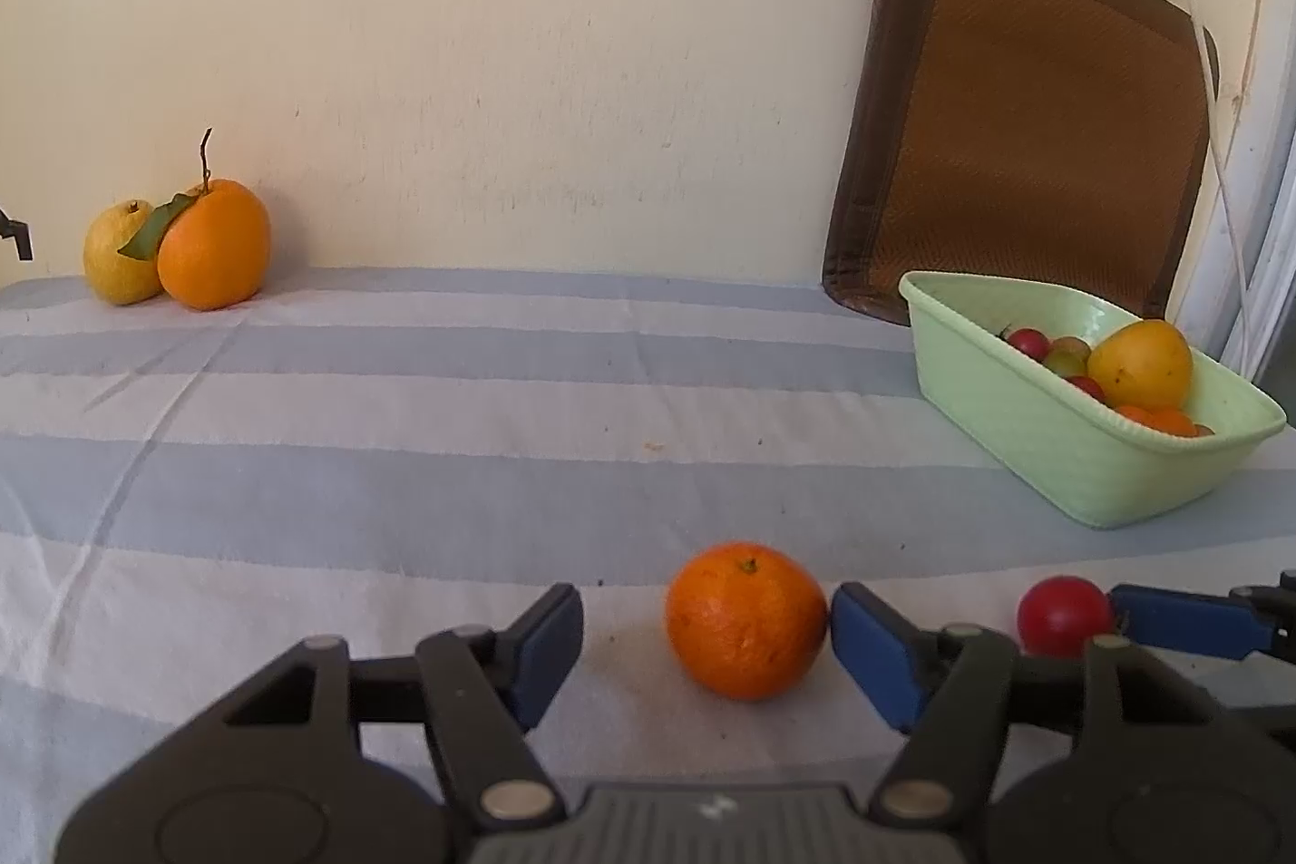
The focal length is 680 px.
[request] If objects were handed over in order from the top of the image to the bottom, which of the small orange at (743, 621) or the leaf would be handed over first?
[reply] the leaf
[request] To set a cup down right next to the basket at (1090, 453), which side of the image should it go on, right or left?
[reply] right
[request] With equal real widths, which would appear narrower in the image: the small orange at (743, 621) or the leaf?
[reply] the leaf
[request] Ranking the objects by how close they appear to the image's bottom edge, closest first, does the small orange at (743, 621) rank above the leaf?
[reply] yes
[request] Would pulling the leaf to the right bring it closer to the centre of the photo?
[reply] yes
[request] Leave the rightmost of the two items and take the other. Which one gets taken, the small orange at (743, 621) or the leaf?
[reply] the leaf
